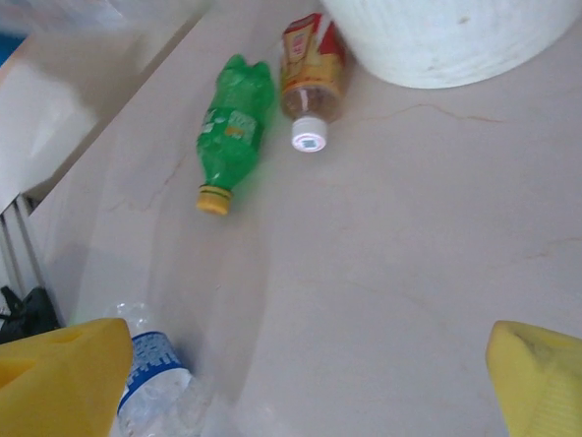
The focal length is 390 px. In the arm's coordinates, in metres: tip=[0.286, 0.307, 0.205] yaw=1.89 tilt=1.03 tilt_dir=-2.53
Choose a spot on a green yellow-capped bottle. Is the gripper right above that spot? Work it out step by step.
Green yellow-capped bottle: at (232, 127)
Going straight down, the gripper lands at: (435, 382)
Offset right in the picture ≈ -0.143 m
Offset up in the picture ≈ 0.214 m
Picture right, in the arm's axes = (cos(yaw), sin(yaw)) = (cos(1.89), sin(1.89)) = (-0.314, 0.949)
Picture up, in the arm's axes = (-sin(yaw), cos(yaw)) = (-0.949, -0.314)
Move = offset right × picture right + offset up × picture up = -0.143 × (-0.314, 0.949) + 0.214 × (-0.949, -0.314) = (-0.158, -0.203) m
Target = tip + move = (0.286, 0.307) + (-0.158, -0.203) = (0.128, 0.104) m
Length of the move = √((-0.158)² + (-0.203)²) = 0.257 m
Lined up (within 0.02 m)? 0.257 ≥ 0.02, so no
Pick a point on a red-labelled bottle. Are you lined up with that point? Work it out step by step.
Red-labelled bottle: at (311, 68)
Going straight down, the gripper lands at: (435, 382)
Offset right in the picture ≈ -0.061 m
Offset up in the picture ≈ 0.249 m
Picture right, in the arm's axes = (cos(yaw), sin(yaw)) = (cos(1.89), sin(1.89)) = (-0.314, 0.949)
Picture up, in the arm's axes = (-sin(yaw), cos(yaw)) = (-0.949, -0.314)
Move = offset right × picture right + offset up × picture up = -0.061 × (-0.314, 0.949) + 0.249 × (-0.949, -0.314) = (-0.217, -0.136) m
Target = tip + move = (0.286, 0.307) + (-0.217, -0.136) = (0.069, 0.171) m
Length of the move = √((-0.217)² + (-0.136)²) = 0.256 m
Lined up (within 0.02 m)? 0.256 ≥ 0.02, so no
